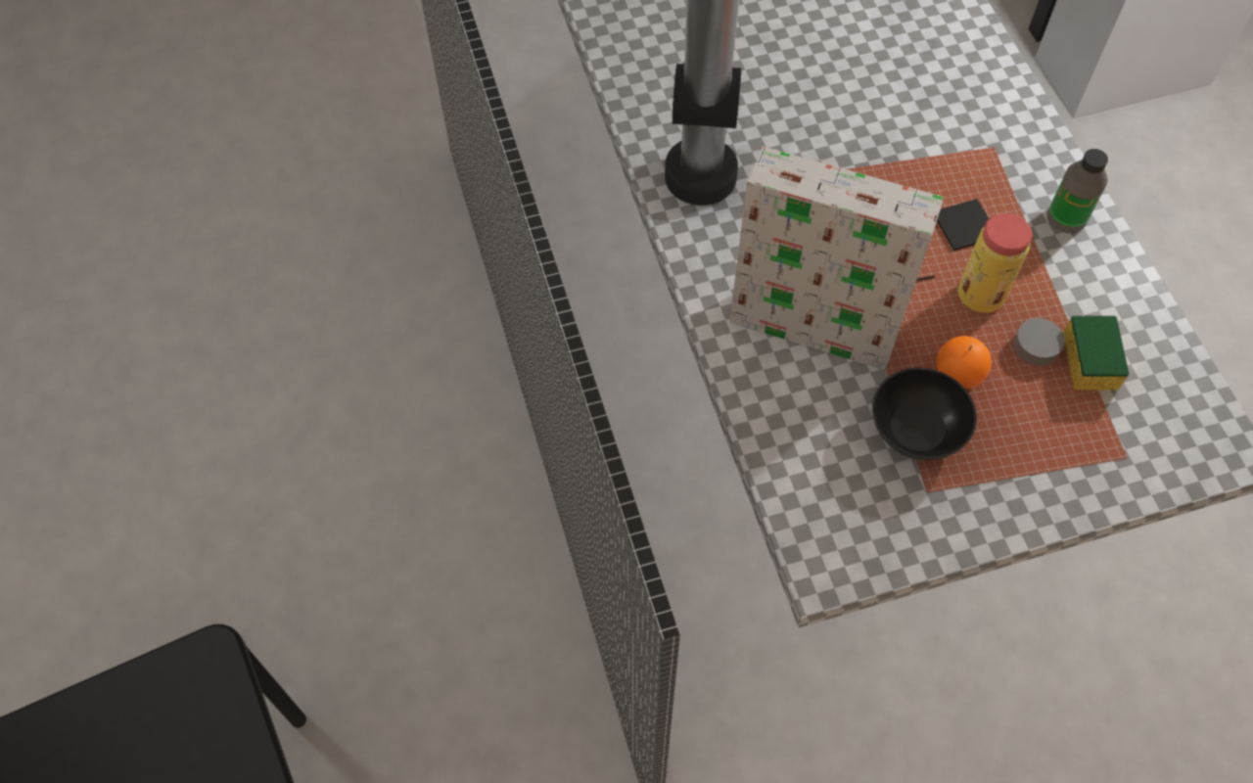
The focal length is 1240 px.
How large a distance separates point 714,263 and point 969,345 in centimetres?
34.8

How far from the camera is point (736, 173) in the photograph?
167.8 cm

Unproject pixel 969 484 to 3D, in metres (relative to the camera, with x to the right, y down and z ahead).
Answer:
(0.409, 0.111, 1.479)

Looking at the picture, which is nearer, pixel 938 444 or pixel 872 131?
pixel 938 444

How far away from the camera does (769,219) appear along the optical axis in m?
1.389

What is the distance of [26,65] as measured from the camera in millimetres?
2999

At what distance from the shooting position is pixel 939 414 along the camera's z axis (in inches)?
59.88

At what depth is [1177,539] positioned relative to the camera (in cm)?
237.3

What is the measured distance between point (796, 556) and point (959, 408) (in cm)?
27.7

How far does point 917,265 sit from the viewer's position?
1363 millimetres

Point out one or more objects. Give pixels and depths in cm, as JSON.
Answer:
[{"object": "bottle", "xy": [1079, 193], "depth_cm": 159.4}, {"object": "bowl", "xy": [924, 413], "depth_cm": 152.2}]

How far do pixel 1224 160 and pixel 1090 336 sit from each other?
62.57 inches

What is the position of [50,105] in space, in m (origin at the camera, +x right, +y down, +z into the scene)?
(-1.362, -0.677, 2.935)

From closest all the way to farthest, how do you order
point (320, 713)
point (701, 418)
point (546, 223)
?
point (320, 713), point (701, 418), point (546, 223)

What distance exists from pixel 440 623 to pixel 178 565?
521 mm

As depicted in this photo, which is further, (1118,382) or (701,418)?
(701,418)

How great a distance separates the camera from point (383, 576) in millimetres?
2344

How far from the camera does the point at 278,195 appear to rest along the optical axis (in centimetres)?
279.8
